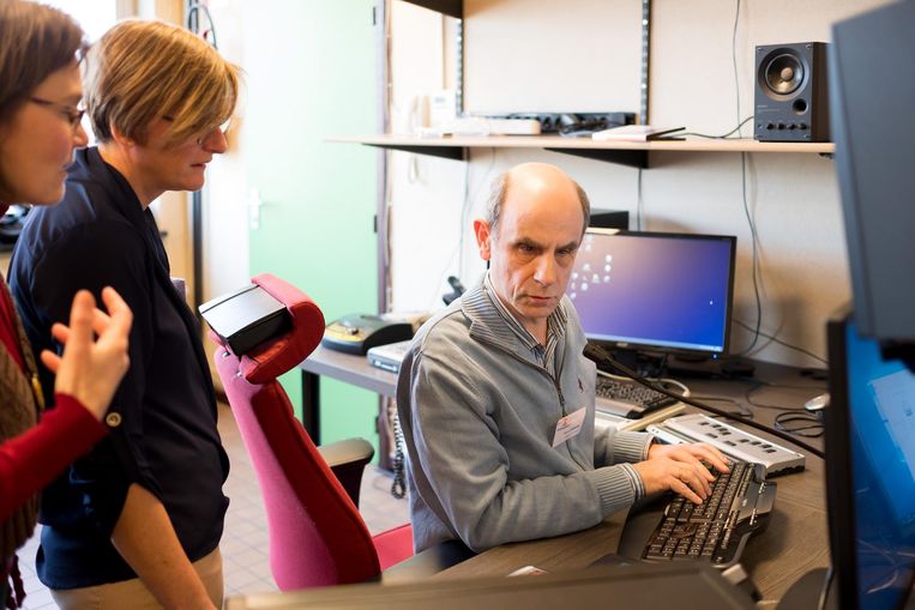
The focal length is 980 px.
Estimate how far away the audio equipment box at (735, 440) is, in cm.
190.3
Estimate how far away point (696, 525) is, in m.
1.474
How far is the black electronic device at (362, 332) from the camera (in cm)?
280.7
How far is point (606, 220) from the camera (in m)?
2.709
